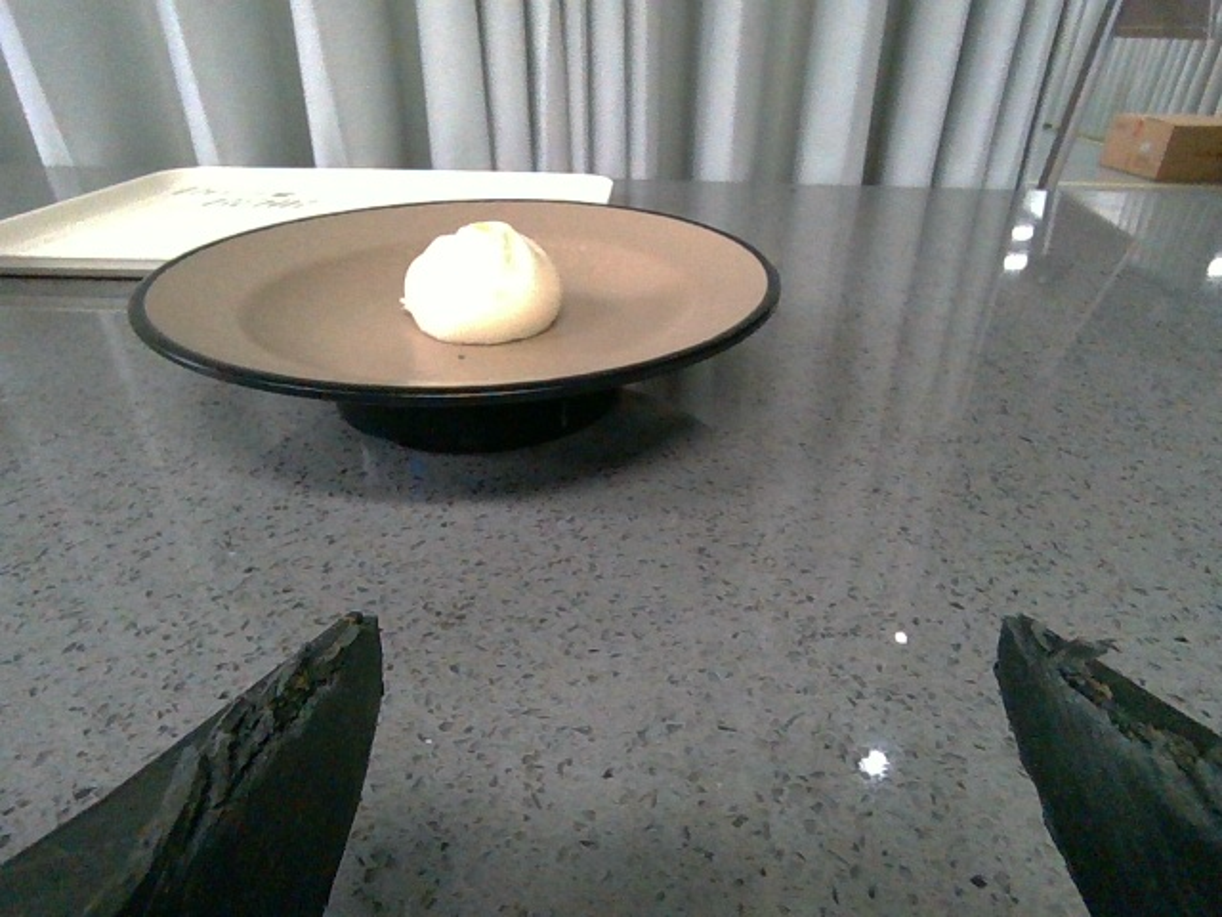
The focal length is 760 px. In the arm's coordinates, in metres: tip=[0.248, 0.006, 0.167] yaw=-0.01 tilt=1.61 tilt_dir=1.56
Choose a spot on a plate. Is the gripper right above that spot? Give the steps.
Plate: at (631, 289)
Where the gripper would land: (668, 899)
Gap right in the picture ≈ 0.000 m
Gap up in the picture ≈ 0.243 m
Picture right, in the arm's axes = (cos(yaw), sin(yaw)) = (cos(-0.01), sin(-0.01)) = (1.000, -0.010)
Picture up, in the arm's axes = (-sin(yaw), cos(yaw)) = (0.010, 1.000)
Move = gap right * picture right + gap up * picture up = 0.000 * (1.000, -0.010) + 0.243 * (0.010, 1.000) = (0.002, 0.243) m
New position = tip + move = (0.248, 0.006) + (0.002, 0.243) = (0.250, 0.249) m
Distance to move = sqrt(0.002^2 + 0.243^2) = 0.243 m
Lined up (within 0.02 m)? 0.243 >= 0.02, so no
